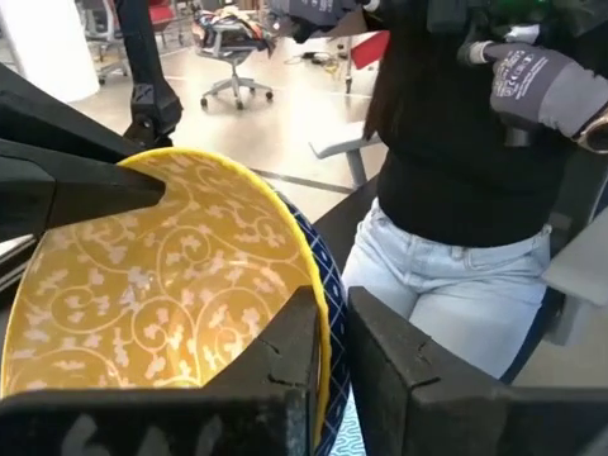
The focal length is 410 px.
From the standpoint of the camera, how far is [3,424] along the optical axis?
0.114ft

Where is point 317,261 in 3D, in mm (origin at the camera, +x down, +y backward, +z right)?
(8, -100, 3)

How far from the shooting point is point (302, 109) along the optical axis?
362.5cm

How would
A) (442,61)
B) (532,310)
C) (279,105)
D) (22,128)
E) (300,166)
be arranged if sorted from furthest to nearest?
(279,105) > (300,166) > (532,310) > (442,61) > (22,128)

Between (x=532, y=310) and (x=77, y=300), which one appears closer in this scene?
(x=77, y=300)

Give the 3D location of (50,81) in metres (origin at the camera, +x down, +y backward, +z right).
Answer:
(-1.345, -3.695, -2.336)

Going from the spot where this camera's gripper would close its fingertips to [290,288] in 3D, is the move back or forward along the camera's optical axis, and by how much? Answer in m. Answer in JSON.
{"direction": "forward", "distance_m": 0.032}

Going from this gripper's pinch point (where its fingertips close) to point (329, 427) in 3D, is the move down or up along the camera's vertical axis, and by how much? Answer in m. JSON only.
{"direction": "down", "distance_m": 0.024}

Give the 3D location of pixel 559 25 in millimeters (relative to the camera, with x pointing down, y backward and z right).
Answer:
(-213, -438, 269)

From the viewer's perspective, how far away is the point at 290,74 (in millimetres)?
4515

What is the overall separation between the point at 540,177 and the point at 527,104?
0.693ft

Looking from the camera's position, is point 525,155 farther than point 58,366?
Yes

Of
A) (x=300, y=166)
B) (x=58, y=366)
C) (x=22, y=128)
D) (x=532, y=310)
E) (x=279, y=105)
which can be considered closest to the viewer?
(x=22, y=128)

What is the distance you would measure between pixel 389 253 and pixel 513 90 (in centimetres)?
39.7

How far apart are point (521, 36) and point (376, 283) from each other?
1.596 feet

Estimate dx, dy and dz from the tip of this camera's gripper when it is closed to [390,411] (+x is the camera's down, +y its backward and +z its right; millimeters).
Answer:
(9, 45, 6)

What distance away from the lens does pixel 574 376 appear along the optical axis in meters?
1.26

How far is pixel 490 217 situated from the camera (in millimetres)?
662

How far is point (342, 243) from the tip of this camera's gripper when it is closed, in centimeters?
86.5

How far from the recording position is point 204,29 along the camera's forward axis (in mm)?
3535

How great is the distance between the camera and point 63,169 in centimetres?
11.4

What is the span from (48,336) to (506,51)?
19.73 inches

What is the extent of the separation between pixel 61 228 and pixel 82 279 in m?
0.02

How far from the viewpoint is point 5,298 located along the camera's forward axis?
518mm

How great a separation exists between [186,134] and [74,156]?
3.29 meters

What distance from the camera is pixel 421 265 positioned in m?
0.74
